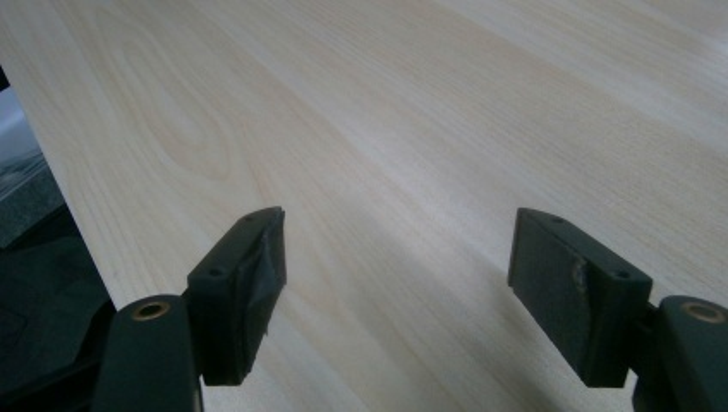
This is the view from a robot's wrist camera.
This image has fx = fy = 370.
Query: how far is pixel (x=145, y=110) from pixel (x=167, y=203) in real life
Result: approximately 6.0 centimetres
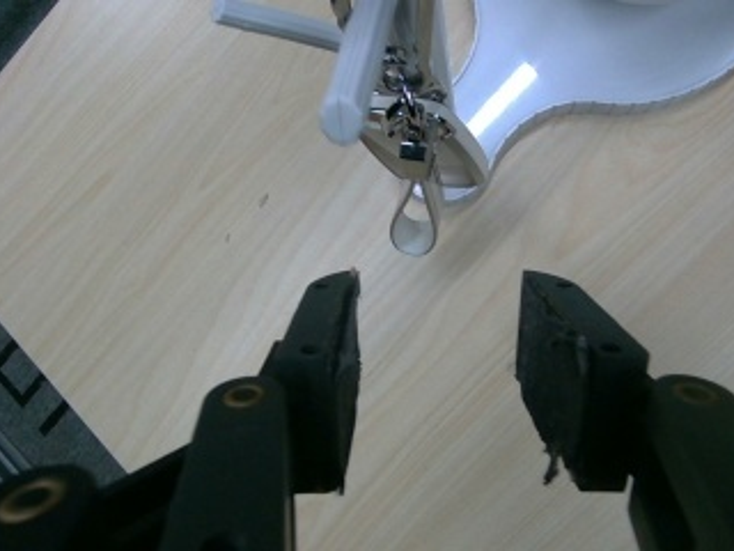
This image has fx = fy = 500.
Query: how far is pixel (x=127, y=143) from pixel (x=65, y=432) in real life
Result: approximately 97.1 centimetres
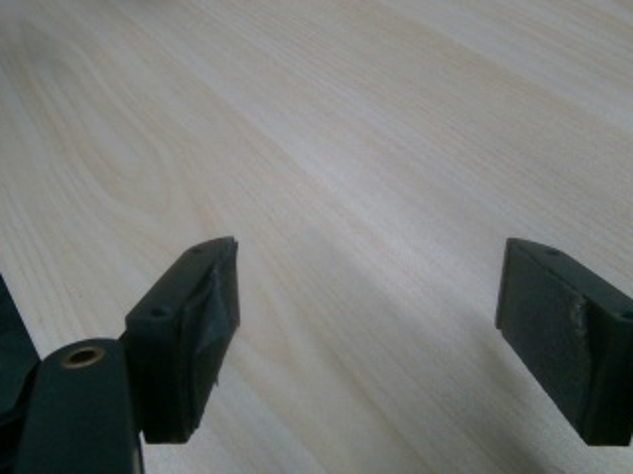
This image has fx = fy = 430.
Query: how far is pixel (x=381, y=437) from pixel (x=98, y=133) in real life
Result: approximately 16.8 centimetres
